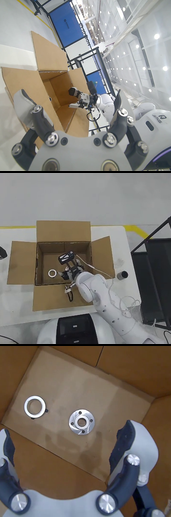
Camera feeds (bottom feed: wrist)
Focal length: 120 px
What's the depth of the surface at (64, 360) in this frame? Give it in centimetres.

25 centimetres

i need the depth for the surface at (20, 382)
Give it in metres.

0.25 metres

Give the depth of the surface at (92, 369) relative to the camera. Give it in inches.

10 inches

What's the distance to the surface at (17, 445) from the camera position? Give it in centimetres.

20 centimetres

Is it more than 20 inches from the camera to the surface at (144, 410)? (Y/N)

N

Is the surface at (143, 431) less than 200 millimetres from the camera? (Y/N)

Y

